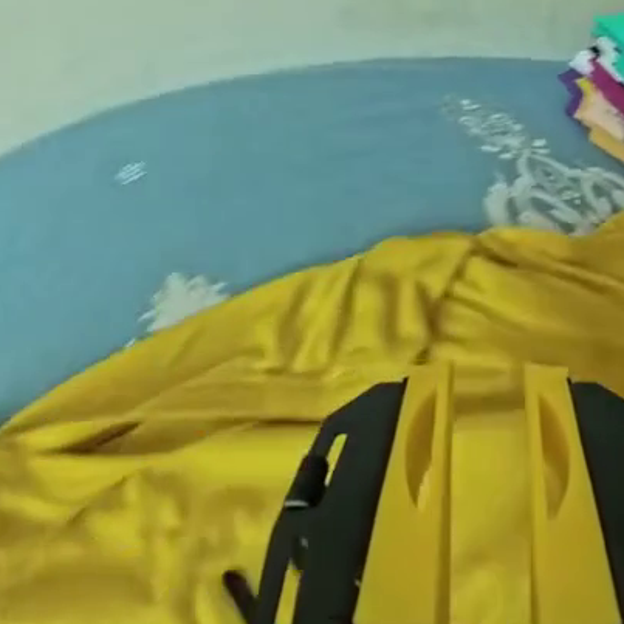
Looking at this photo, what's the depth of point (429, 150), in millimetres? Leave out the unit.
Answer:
406
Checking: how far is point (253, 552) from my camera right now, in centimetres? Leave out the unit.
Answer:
20.8
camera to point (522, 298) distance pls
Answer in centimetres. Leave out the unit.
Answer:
28.5
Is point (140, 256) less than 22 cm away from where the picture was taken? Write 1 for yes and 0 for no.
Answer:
0
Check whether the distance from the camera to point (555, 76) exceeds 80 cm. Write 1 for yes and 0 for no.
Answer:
0
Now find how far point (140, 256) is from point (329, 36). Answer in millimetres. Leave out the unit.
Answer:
377
